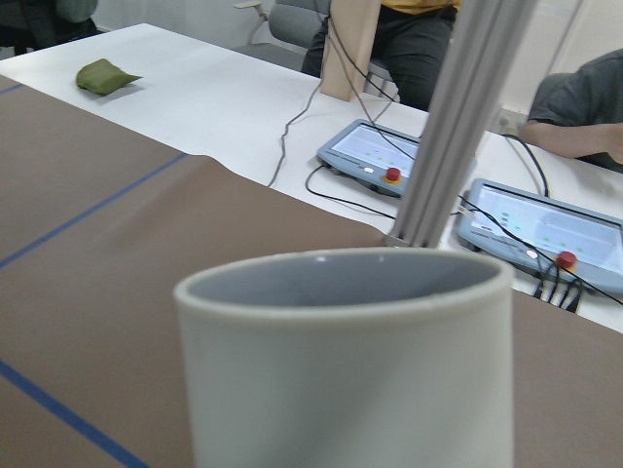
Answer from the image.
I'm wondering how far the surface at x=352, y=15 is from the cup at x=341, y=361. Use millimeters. It's about 1155 mm.
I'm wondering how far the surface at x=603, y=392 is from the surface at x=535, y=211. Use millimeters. It's about 457 mm.
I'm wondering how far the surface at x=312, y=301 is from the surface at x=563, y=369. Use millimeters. It's about 436 mm.
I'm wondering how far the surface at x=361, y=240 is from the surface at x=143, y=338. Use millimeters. It's about 304 mm.
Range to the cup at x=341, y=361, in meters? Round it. It's about 0.09 m away.
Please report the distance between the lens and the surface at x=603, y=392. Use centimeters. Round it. I'd say 47 cm.
